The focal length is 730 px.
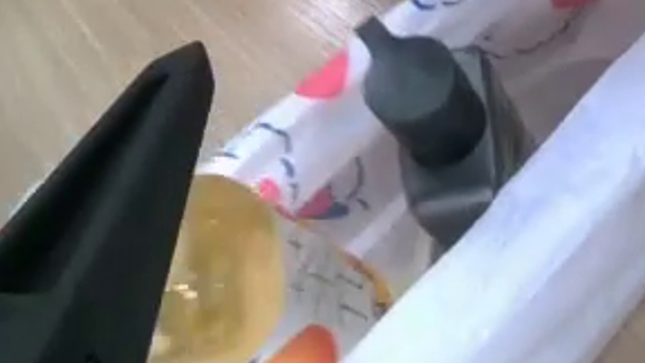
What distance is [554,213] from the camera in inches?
8.79

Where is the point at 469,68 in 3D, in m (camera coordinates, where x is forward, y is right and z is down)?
(0.234, 0.048, -0.037)

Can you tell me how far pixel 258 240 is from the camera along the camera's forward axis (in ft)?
0.74

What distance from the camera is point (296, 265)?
23.9 centimetres

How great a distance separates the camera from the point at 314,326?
0.24 m

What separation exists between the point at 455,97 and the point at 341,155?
9.9cm

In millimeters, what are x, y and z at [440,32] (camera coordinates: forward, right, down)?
(284, 47, -59)

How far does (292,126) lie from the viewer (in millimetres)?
296

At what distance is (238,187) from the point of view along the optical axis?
0.23 m

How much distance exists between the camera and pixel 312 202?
1.069ft

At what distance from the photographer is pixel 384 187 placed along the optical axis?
34.4 centimetres

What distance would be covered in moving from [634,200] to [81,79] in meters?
0.39

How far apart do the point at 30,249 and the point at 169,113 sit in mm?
28

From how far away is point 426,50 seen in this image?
0.733 feet

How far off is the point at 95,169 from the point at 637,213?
197 millimetres

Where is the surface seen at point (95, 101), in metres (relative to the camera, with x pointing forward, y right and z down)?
(0.491, -0.143, -0.053)
